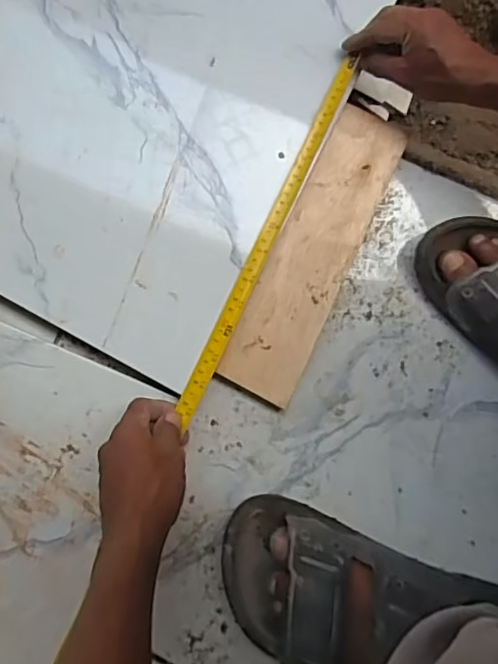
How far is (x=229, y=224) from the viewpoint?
0.518 meters

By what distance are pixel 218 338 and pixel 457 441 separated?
239mm

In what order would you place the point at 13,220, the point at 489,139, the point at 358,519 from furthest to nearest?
the point at 489,139 → the point at 358,519 → the point at 13,220

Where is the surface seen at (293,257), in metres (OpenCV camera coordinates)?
(0.039, -0.076, 0.531)

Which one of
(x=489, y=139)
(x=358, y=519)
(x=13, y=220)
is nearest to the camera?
(x=13, y=220)

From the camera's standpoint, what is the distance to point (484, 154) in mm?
699

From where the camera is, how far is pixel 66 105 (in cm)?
50.1

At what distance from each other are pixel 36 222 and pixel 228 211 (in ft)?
0.595

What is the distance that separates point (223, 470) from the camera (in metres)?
0.538

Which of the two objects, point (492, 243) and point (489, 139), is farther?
point (489, 139)

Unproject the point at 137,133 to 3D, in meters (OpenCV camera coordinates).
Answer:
(-0.111, -0.197, 0.510)

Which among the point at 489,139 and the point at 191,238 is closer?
the point at 191,238

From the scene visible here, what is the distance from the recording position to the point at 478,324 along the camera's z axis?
21.00 inches

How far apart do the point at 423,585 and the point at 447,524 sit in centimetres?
8.1

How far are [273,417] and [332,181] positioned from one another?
23.0 cm

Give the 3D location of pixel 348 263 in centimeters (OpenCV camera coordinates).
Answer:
(9.1, -7.1, 53.9)

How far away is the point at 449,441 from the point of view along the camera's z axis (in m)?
0.566

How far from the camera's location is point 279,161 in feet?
1.722

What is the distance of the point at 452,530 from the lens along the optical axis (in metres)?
0.558

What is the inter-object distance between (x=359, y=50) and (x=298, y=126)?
95mm

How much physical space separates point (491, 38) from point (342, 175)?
14.81 inches

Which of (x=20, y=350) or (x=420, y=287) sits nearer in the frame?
(x=20, y=350)

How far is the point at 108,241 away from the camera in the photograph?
1.653 feet
